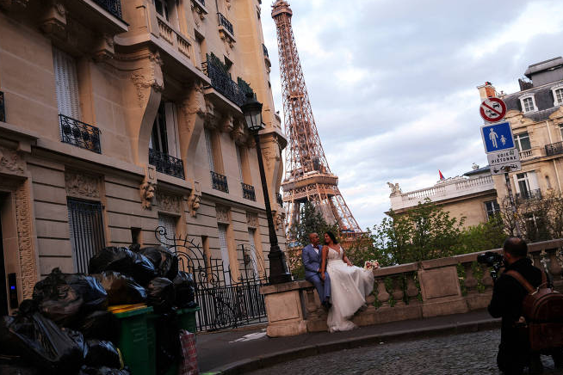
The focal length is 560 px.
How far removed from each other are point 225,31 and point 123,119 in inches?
362

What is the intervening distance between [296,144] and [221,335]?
62603 millimetres

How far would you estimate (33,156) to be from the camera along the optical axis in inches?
401

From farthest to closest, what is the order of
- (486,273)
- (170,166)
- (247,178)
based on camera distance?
(247,178) → (170,166) → (486,273)

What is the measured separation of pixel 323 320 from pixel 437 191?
3890 centimetres

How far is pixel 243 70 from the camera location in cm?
2359

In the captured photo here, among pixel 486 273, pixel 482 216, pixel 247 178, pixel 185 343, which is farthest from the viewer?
pixel 482 216

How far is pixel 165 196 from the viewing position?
15.1 meters

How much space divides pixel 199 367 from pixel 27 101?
6024 millimetres

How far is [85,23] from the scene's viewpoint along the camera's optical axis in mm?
12327

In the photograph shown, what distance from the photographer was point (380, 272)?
9.86 meters

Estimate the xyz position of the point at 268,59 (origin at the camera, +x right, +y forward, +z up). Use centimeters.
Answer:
(-61, 2566, 584)

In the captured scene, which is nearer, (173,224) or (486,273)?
(486,273)

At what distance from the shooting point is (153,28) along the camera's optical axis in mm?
14094

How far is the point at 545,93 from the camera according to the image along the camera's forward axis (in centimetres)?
4546

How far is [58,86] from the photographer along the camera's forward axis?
1203 centimetres

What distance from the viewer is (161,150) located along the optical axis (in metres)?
15.8

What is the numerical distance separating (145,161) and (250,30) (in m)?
12.1

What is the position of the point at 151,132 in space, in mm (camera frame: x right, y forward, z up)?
(-3367, 14578, 1412)

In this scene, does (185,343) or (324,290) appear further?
(324,290)

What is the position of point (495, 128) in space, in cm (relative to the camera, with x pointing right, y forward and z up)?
(327, 854, 90)

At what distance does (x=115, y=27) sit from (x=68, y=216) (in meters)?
4.45

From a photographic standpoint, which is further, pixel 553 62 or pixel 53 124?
pixel 553 62
